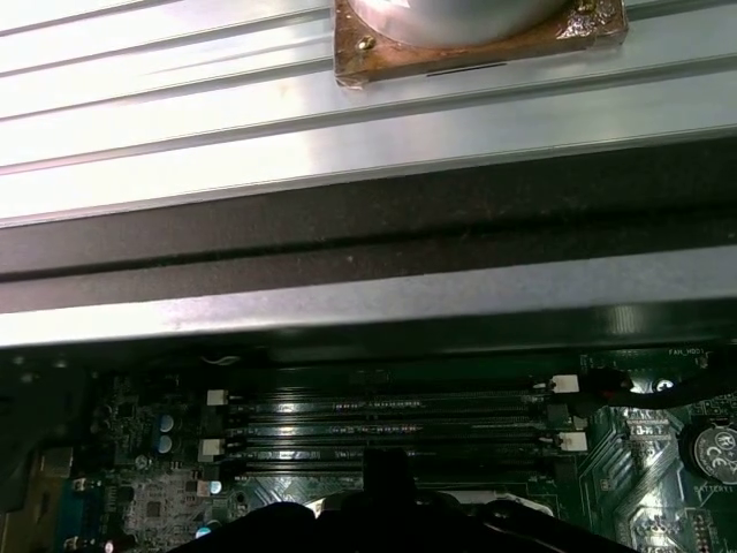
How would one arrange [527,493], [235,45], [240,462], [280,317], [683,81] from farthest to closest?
[235,45] > [683,81] > [240,462] > [527,493] > [280,317]

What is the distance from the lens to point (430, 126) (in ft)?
0.82

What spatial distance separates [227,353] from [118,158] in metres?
0.18

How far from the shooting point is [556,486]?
0.579 feet

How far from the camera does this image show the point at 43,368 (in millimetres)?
173

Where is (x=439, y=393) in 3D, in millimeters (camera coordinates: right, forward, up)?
(30, 193, -47)

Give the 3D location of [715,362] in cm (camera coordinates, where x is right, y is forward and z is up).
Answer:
(13.6, 17.7, -3.1)

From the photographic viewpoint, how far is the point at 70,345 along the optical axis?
66 mm

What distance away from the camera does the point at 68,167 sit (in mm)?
293

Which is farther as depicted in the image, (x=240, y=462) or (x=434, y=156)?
(x=434, y=156)

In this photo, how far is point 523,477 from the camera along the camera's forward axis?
17.9 cm

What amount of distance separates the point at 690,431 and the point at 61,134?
1.266ft

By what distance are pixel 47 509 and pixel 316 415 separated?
0.12 meters

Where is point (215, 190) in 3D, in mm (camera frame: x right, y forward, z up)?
(-90, 268, 54)

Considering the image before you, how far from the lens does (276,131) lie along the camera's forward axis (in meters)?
0.27

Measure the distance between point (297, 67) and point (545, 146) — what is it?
6.06 inches

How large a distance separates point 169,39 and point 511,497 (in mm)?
338

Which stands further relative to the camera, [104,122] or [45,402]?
[104,122]

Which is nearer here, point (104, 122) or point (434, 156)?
point (434, 156)

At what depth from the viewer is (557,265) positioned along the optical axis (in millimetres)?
53

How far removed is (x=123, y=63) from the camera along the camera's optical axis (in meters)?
0.31

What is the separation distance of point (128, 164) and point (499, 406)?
0.26 metres

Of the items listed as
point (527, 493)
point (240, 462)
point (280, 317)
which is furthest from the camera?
point (240, 462)
